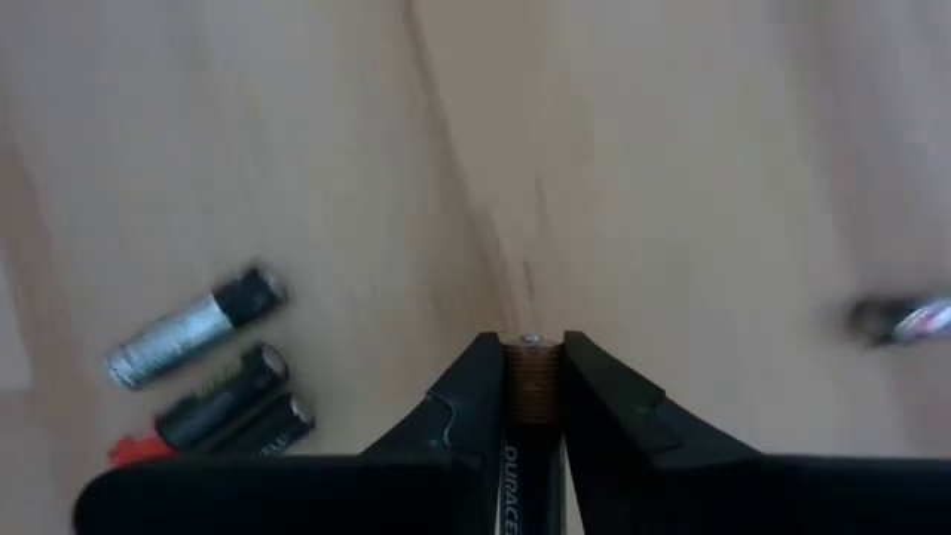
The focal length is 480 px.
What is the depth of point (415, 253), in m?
0.15
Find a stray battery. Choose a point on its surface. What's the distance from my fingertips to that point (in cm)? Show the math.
Where the fingertips would meet: at (526, 353), depth ≈ 10.9 cm
Stray battery: at (248, 379), depth ≈ 13.3 cm
Forward = object depth - fingertip depth = 13.3 - 10.9 = 2.4 cm
Right of the fingertips ≈ -7.4 cm
Down from the fingertips ≈ 1.2 cm
Straight-line distance = sqrt(forward^2 + right^2 + down^2) = sqrt(2.4^2 + (-7.4)^2 + 1.2^2) = 7.9 cm
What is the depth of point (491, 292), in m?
0.15
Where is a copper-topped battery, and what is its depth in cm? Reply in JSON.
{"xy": [532, 351], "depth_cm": 9.2}
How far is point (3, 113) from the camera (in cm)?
14.6
